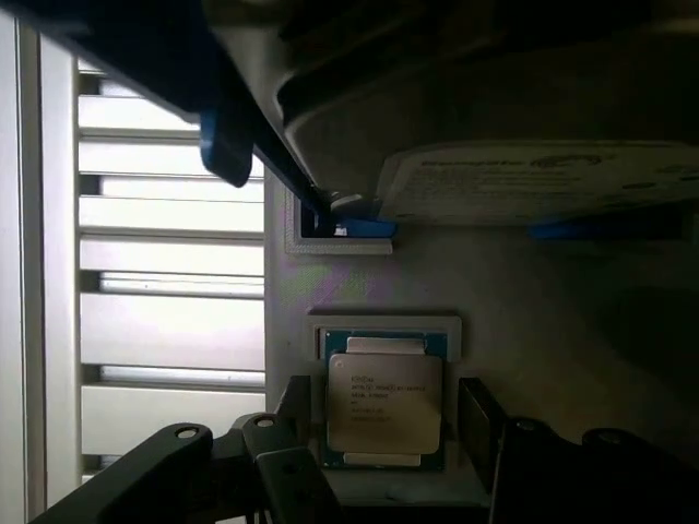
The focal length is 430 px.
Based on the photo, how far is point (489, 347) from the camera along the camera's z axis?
0.168m

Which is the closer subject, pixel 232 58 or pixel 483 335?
pixel 232 58

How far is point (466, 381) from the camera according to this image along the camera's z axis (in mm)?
142

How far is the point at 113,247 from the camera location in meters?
0.177

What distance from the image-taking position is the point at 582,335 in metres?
0.166

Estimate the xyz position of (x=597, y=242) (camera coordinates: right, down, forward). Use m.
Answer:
(0.096, -0.009, 0.164)

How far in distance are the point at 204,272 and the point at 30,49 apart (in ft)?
0.378

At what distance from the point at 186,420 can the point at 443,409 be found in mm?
106

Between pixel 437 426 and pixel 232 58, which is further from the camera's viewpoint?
pixel 437 426

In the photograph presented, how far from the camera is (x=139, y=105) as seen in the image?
0.173 m

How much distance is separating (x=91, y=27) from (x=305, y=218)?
10.5 cm

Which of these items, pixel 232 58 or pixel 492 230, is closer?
pixel 232 58

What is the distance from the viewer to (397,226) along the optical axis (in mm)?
163

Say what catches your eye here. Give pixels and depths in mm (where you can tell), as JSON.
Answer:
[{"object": "grey holder", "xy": [383, 324], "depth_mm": 159}, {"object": "cpu", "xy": [386, 402], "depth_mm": 157}, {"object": "silver hard drive", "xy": [535, 186]}]

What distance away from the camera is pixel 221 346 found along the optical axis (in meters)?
0.177

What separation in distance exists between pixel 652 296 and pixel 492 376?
0.225 ft

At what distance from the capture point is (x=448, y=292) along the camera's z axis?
167 millimetres

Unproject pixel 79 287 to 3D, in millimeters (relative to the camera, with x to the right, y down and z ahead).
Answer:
(-113, 9, 179)
